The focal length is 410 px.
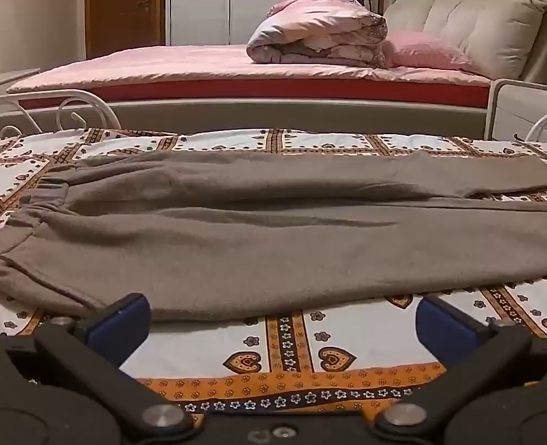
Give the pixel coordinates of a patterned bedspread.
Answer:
(295, 345)

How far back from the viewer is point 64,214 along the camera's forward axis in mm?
444

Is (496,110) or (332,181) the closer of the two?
(332,181)

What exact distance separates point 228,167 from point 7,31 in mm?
3370

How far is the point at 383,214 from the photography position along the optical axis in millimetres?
475

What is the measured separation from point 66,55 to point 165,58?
2.958 m

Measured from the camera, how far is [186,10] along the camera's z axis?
3.659 meters

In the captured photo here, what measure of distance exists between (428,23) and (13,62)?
127.38 inches

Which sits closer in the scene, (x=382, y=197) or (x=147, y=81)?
(x=382, y=197)

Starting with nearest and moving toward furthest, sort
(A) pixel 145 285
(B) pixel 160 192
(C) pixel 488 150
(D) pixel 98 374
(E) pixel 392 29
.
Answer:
(D) pixel 98 374, (A) pixel 145 285, (B) pixel 160 192, (C) pixel 488 150, (E) pixel 392 29

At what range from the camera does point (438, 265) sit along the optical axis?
380mm

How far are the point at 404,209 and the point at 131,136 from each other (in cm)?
60.4

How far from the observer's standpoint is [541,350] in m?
0.079

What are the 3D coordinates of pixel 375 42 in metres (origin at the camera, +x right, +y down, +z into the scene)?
(0.391, -0.690, 1.432)

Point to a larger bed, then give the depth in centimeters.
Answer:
(252, 70), 137.2 centimeters

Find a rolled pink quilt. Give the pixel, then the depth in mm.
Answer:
(317, 37), 1445 mm

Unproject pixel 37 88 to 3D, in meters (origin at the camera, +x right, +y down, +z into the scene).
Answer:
(-0.897, -0.490, 1.302)

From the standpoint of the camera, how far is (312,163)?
0.597 m

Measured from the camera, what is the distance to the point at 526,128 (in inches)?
45.24

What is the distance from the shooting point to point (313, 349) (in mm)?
289
